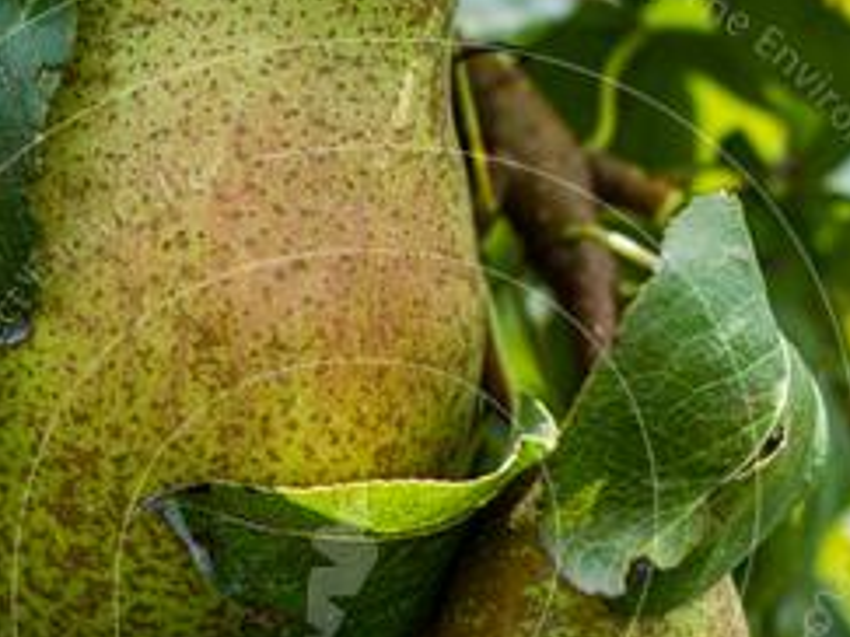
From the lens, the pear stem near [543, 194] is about 20.0 inches away.
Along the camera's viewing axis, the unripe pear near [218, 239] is 17.8 inches out.
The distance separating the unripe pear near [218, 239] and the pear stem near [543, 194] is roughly 2.6 inches.
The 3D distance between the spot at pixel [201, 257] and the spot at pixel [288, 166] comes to 0.5 inches.
